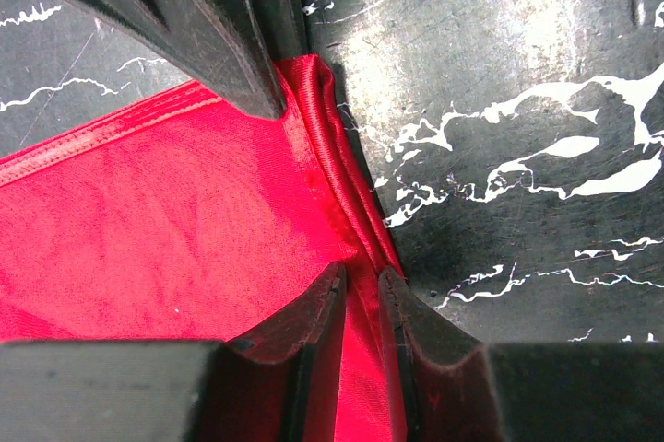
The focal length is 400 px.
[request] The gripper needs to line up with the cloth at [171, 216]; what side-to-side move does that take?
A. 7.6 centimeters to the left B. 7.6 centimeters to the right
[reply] A. 7.6 centimeters to the left
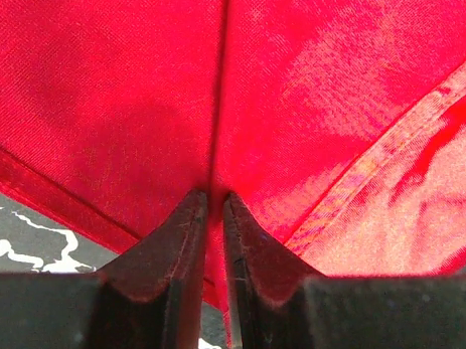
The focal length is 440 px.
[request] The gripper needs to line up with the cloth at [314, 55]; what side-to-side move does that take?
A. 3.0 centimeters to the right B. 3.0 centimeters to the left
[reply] A. 3.0 centimeters to the right
